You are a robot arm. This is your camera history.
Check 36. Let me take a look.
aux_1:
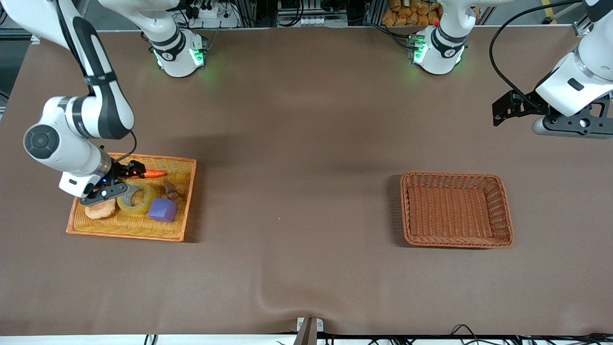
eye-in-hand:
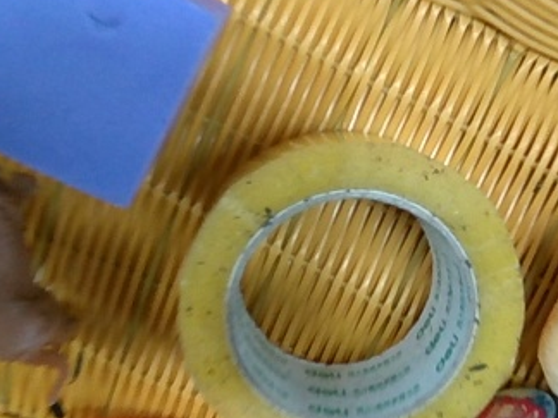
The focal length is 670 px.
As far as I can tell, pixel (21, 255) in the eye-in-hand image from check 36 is 21.0cm from the camera.
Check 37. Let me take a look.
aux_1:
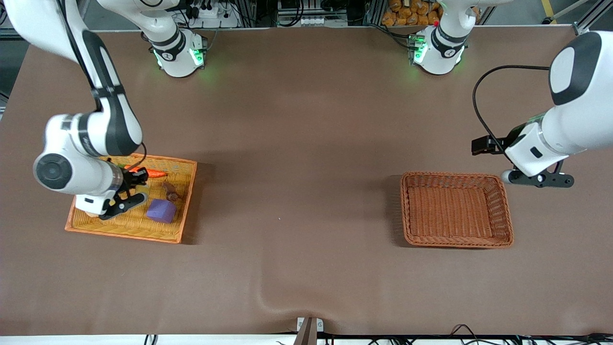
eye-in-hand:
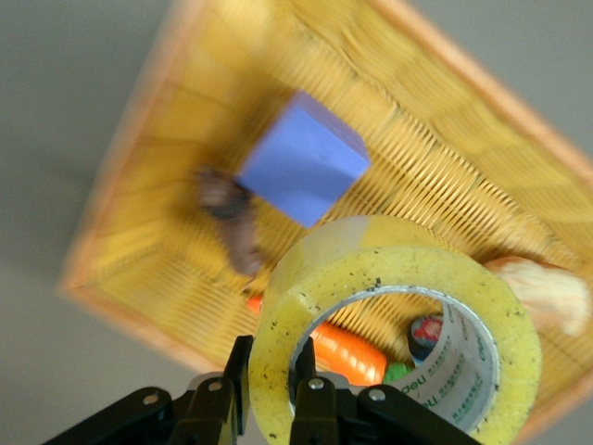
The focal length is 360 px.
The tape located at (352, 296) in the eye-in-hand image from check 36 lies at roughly 25.2cm from the camera.
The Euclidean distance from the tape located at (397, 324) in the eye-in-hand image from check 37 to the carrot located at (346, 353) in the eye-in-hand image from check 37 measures 5.3cm.
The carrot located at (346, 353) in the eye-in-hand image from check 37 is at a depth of 30.9cm.
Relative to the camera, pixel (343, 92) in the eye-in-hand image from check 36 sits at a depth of 23.5cm.
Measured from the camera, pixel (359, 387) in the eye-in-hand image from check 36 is 24.0cm away.
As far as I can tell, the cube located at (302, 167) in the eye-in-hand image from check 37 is 20.4cm from the camera.
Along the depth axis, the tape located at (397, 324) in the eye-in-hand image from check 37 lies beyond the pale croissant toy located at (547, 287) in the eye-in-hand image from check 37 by 6.8cm.
